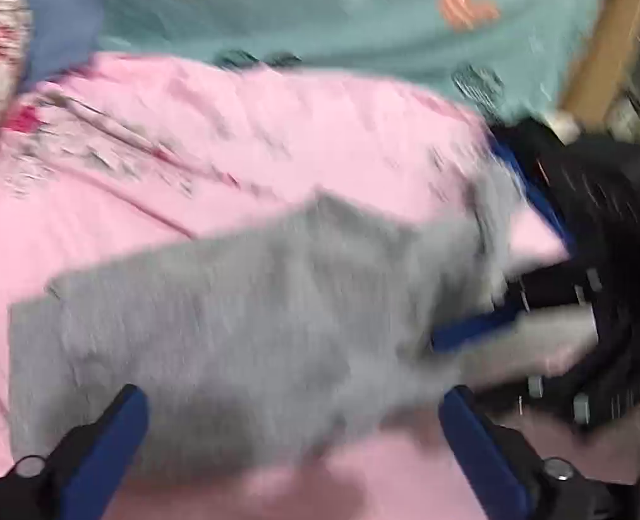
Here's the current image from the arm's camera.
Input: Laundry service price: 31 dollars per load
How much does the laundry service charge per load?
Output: 31 dollars
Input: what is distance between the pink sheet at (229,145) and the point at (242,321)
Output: about 252 millimetres
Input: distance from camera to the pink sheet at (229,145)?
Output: about 432 millimetres
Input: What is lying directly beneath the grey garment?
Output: Pink floral fabric
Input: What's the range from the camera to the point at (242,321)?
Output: about 260 millimetres
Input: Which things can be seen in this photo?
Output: A grey garment, pink floral fabric, teal patterned fabric, and black and blue gripper parts.
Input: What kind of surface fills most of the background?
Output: Fabric, mostly pink with a floral print
